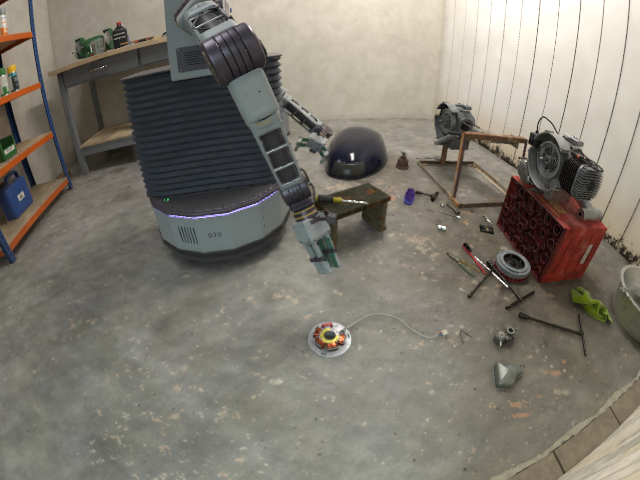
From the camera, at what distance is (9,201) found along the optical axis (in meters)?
1.235

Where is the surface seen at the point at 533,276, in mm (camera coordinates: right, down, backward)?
(890, 152, -1091)

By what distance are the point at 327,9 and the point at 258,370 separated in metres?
2.718

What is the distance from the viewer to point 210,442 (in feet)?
2.081

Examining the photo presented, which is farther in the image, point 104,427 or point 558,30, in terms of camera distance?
point 558,30

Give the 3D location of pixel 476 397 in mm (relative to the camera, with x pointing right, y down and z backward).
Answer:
(434, 437, -719)

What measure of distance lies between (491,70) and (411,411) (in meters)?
2.477

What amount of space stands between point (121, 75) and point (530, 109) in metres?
3.284

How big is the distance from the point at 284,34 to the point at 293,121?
32.30 inches

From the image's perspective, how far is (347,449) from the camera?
0.634 m

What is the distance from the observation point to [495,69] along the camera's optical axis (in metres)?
1.938

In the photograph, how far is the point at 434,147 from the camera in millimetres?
2249

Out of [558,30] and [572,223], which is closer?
[572,223]

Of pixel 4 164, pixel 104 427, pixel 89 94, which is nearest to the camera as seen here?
pixel 104 427

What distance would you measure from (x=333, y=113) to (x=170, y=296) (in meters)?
2.337

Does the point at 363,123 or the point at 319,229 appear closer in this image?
the point at 319,229

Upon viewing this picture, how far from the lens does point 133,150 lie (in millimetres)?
2361

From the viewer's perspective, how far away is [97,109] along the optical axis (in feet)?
7.006

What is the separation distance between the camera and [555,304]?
37.94 inches

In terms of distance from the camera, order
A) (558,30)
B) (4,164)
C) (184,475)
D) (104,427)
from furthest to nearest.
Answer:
1. (558,30)
2. (4,164)
3. (104,427)
4. (184,475)

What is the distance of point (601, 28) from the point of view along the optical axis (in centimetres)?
93.7

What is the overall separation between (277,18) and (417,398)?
2757 millimetres

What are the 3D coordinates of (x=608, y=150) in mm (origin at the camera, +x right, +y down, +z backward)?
(1608, -499, -1170)
